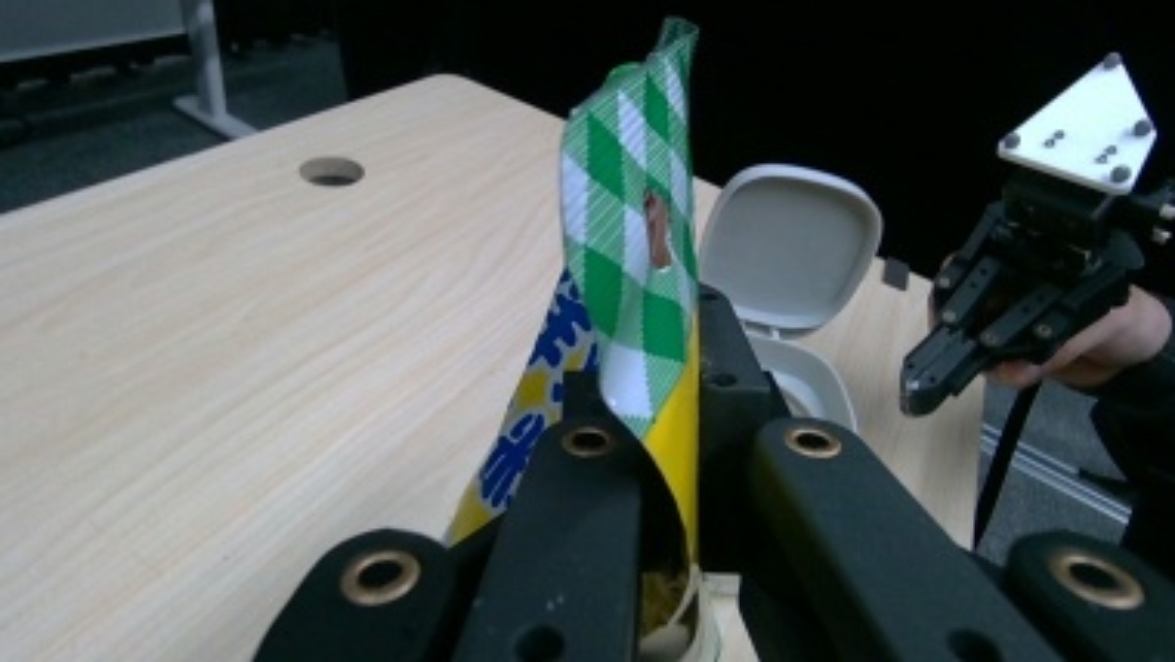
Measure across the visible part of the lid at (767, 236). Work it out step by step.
Physical span ≈ 7.7 cm
Edge pixels: (712, 209), (859, 282)
Apparent span = √((859 - 712)² + (282 - 209)²) = 164 px
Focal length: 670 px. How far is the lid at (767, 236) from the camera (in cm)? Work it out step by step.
Distance = focal length × physical span / apparent span = 670 × 7.7 / 164 = 31.5 cm
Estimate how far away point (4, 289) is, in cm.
37.7
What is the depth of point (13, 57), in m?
1.427
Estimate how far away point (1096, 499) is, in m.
1.280
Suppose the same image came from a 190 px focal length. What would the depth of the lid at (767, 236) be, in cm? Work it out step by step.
Distance = focal length × physical span / apparent span = 190 × 7.7 / 164 = 8.9 cm
